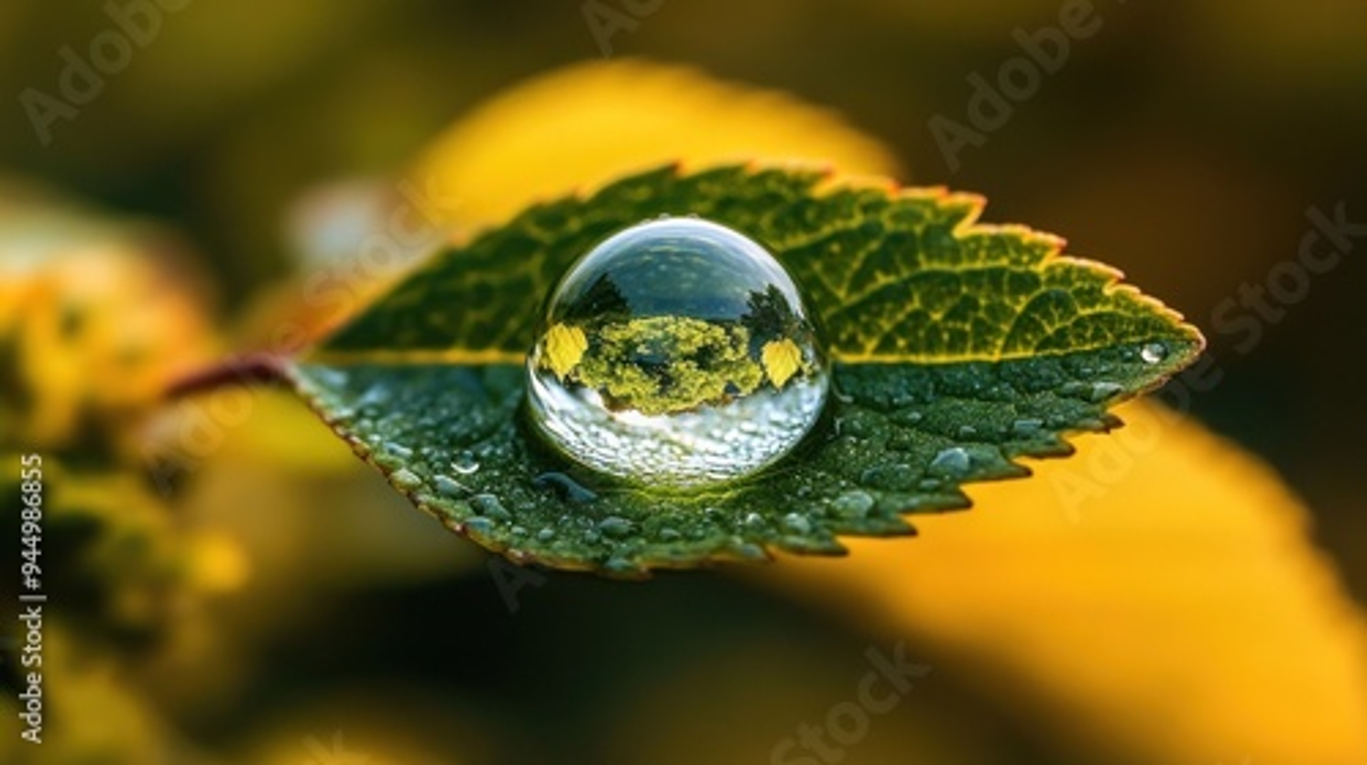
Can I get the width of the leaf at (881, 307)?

For the leaf at (881, 307), the width is 1.0 cm.

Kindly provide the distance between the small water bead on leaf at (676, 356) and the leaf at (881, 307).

In the real scene, the small water bead on leaf at (676, 356) and the leaf at (881, 307) are separated by 0.6 cm, point to point.

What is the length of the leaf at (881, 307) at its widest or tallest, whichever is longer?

Lengthwise, the leaf at (881, 307) comes in at around 2.3 cm.

